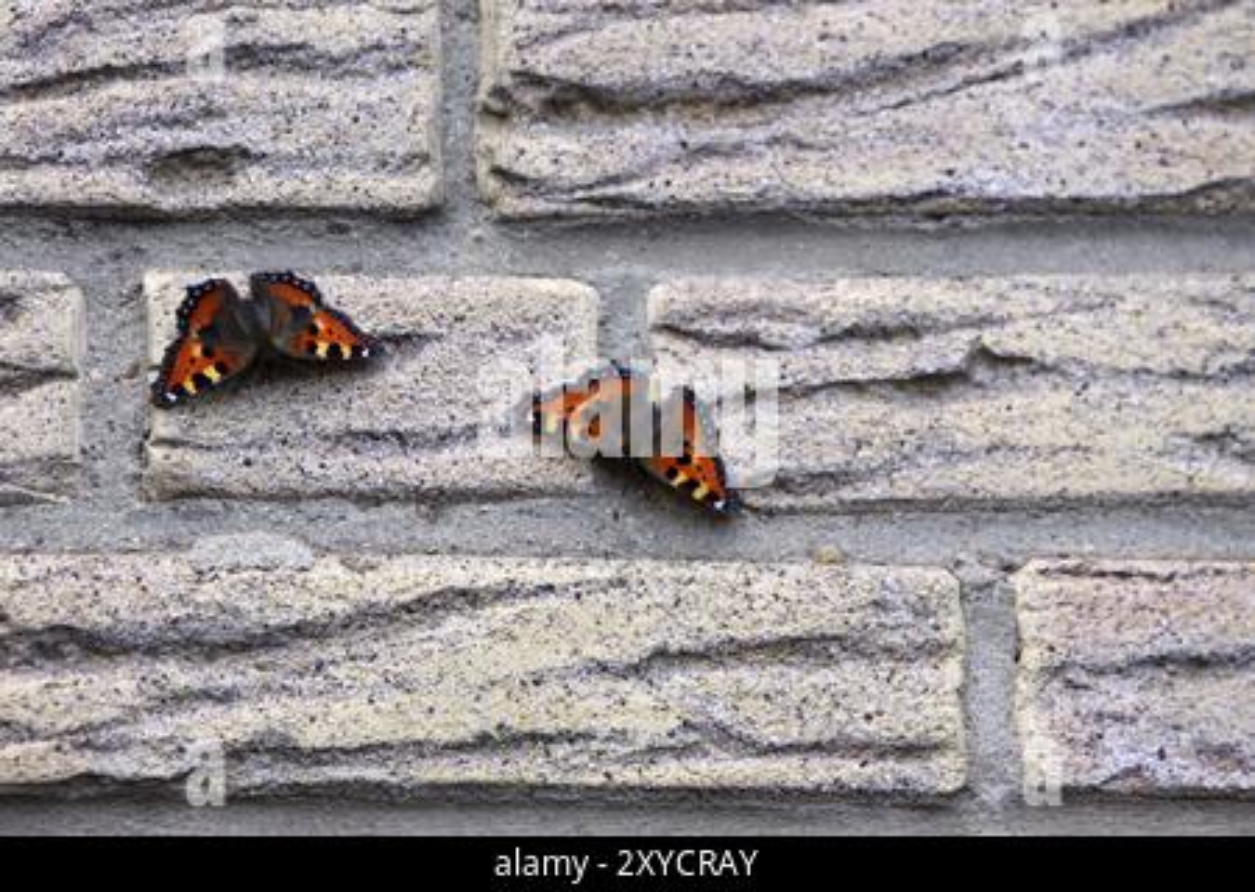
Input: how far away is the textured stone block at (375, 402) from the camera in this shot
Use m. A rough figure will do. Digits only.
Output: 0.83
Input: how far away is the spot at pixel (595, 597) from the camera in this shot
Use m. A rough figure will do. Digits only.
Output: 0.82
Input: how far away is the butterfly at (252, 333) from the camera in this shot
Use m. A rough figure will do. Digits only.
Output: 0.81
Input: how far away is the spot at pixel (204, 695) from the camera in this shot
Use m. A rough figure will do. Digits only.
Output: 0.83
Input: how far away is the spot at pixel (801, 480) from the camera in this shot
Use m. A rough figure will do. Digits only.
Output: 0.82
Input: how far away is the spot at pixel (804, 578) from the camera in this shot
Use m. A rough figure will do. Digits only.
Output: 0.82
